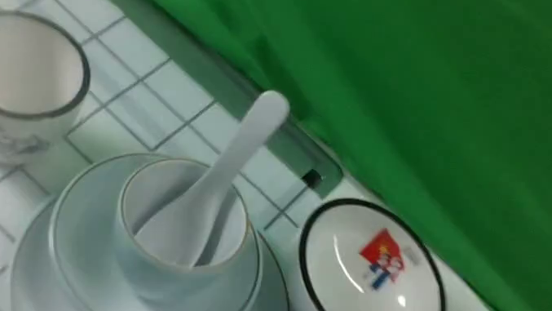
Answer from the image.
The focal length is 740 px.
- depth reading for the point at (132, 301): 41.2 centimeters
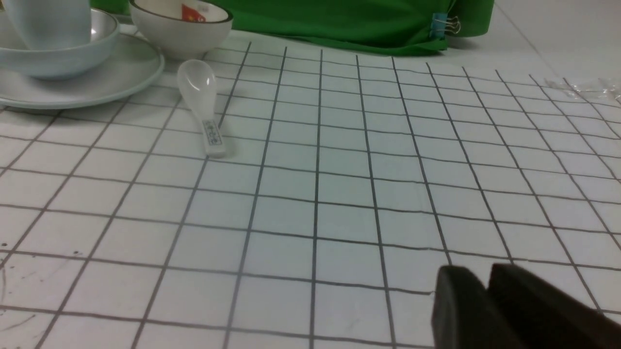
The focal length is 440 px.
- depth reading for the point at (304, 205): 35.0 centimeters
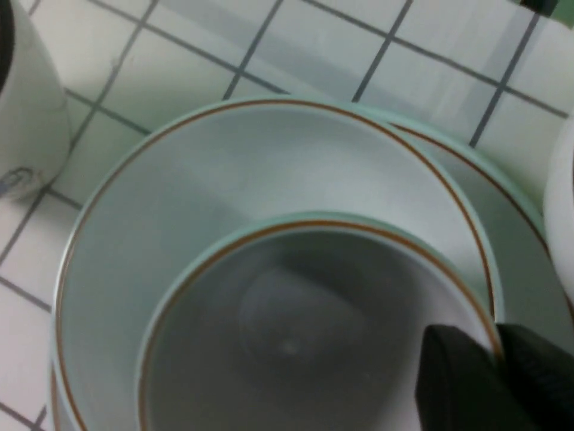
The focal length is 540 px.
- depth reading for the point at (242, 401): 14.4 centimeters
